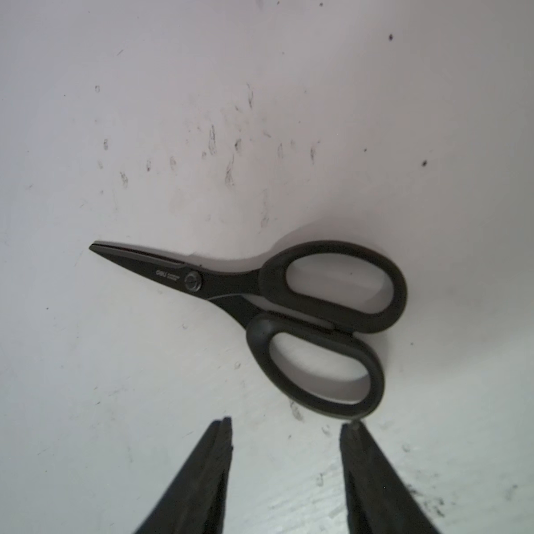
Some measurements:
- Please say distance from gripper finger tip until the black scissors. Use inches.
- 2.8 inches
